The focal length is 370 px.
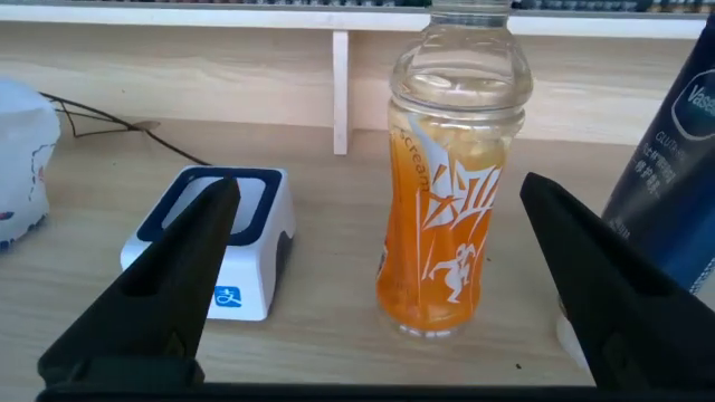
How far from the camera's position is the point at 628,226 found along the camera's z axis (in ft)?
0.633

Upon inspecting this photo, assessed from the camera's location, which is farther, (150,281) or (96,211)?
(96,211)

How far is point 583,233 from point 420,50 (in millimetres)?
115

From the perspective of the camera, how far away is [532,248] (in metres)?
0.302

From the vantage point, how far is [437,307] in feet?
0.724

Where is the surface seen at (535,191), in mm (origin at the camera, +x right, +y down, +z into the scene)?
(56, -3, 113)

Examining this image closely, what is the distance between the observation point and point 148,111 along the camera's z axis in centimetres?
58.5

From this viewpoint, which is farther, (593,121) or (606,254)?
(593,121)

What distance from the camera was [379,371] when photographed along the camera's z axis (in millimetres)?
218

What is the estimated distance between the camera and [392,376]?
21.6cm

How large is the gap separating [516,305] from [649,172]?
115 mm

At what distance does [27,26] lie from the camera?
1.734 ft

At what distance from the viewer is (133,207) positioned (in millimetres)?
350

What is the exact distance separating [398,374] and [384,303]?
0.045 meters

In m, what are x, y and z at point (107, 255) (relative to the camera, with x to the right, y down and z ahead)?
(-0.199, 0.044, 0.290)

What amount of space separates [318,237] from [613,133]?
1.433 ft

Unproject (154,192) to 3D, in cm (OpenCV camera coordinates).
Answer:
(-20.8, -0.8, 37.3)

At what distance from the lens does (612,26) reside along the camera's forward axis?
1.280ft

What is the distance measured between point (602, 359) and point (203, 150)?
475mm

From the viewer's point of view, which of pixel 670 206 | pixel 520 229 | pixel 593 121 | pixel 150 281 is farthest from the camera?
pixel 593 121

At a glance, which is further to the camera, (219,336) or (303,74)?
(303,74)

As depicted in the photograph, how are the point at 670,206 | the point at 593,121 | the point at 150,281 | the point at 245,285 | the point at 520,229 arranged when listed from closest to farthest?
the point at 150,281 → the point at 670,206 → the point at 245,285 → the point at 520,229 → the point at 593,121

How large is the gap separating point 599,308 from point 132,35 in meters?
0.627
